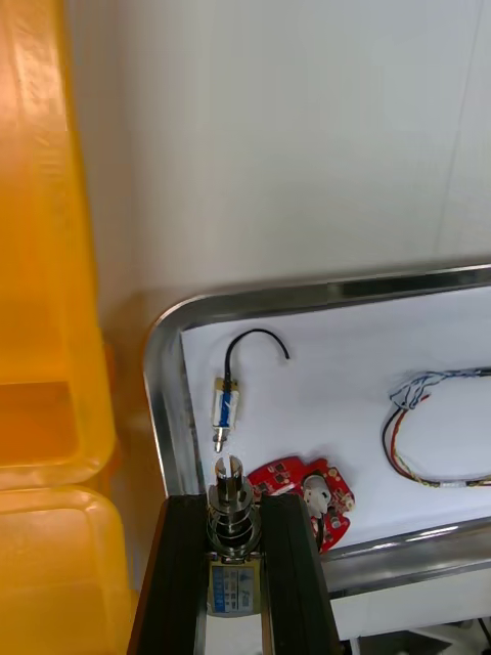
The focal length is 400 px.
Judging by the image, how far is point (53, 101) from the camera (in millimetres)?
133

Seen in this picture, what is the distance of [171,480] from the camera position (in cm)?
24.6

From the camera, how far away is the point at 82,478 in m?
0.188

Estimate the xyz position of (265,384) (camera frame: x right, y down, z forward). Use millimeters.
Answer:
(19, 43, 262)

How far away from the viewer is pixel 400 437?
0.967 feet

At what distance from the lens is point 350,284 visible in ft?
0.732

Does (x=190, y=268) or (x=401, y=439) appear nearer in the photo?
(x=190, y=268)

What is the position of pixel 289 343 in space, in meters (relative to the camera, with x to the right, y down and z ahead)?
(0.034, 0.016, 0.253)

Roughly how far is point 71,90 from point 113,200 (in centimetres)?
7.8

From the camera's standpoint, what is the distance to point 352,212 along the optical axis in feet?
0.760

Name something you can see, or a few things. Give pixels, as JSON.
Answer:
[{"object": "circuit board", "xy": [308, 496]}]

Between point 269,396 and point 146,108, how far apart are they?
0.182 m

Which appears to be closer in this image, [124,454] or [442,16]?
[442,16]

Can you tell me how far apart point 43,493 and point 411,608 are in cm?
37.6

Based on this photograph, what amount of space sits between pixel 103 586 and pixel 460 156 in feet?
1.032

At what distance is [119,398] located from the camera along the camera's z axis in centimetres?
25.2

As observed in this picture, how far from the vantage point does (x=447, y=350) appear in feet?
0.894

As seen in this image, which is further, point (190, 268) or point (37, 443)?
point (190, 268)
